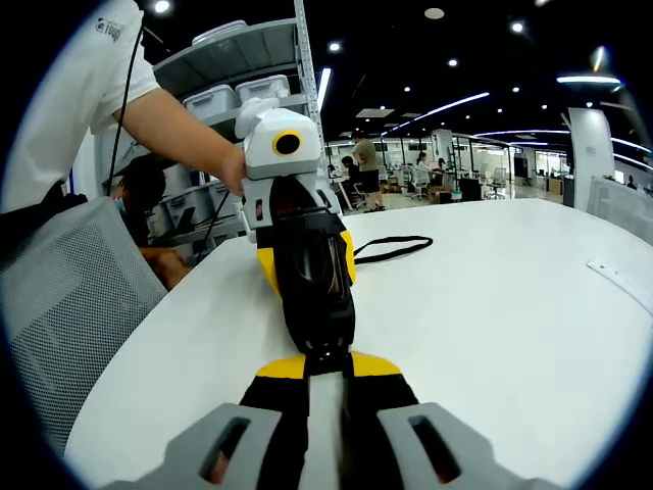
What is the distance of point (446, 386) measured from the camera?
3.48 inches

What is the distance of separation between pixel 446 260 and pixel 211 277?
312 millimetres

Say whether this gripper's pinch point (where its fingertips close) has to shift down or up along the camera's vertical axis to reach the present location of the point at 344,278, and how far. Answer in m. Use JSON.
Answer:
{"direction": "up", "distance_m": 0.047}

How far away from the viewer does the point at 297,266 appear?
0.396ft

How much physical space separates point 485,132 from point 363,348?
721.8 cm

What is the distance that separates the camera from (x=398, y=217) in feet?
1.470

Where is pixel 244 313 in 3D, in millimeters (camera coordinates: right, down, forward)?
(-80, 57, 186)

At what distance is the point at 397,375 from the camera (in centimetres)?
7.9

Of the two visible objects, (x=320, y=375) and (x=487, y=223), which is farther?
(x=487, y=223)

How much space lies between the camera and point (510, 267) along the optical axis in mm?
180

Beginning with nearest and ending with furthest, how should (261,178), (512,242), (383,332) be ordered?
1. (383,332)
2. (261,178)
3. (512,242)

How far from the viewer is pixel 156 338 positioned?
150mm

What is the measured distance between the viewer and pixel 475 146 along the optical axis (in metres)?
4.658

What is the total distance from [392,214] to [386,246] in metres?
0.208

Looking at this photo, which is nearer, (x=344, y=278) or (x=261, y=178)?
(x=344, y=278)

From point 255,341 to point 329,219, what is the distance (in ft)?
0.346

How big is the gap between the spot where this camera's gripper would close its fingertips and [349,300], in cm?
3.5

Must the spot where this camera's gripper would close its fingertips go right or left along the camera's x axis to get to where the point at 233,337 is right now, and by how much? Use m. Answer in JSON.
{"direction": "left", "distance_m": 0.083}

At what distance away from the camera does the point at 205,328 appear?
0.550ft

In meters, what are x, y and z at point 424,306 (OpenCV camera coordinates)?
(0.077, 0.043, 0.160)

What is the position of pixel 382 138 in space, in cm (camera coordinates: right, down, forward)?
(142.7, -313.6, 518.1)

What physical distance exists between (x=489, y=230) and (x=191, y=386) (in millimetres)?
441

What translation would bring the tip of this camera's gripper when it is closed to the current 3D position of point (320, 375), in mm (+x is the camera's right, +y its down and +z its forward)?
(-9, 10, -13)

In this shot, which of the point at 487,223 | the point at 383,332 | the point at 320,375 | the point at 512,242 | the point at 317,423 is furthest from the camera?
the point at 487,223

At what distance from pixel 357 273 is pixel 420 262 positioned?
7.5 centimetres

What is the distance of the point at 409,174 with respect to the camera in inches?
195.22

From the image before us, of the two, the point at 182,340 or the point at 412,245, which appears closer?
the point at 182,340
